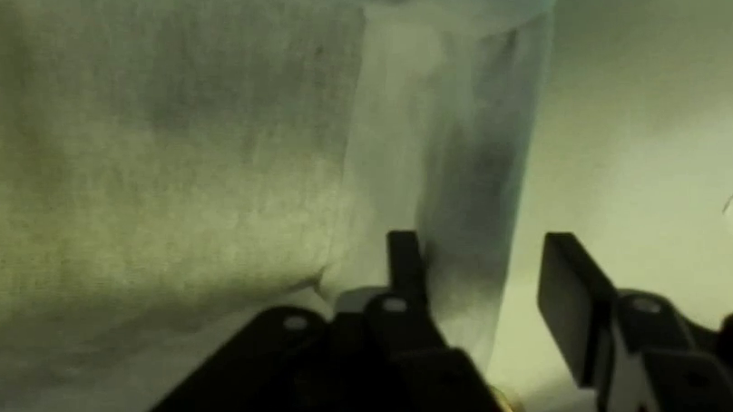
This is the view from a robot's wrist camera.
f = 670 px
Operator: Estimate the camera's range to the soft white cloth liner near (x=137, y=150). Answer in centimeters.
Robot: 17.5
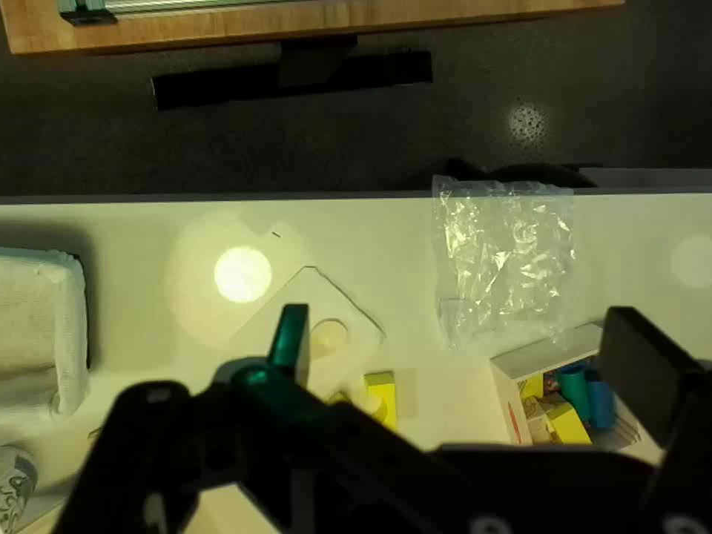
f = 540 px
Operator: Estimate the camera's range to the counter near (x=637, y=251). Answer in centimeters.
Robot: 62.1
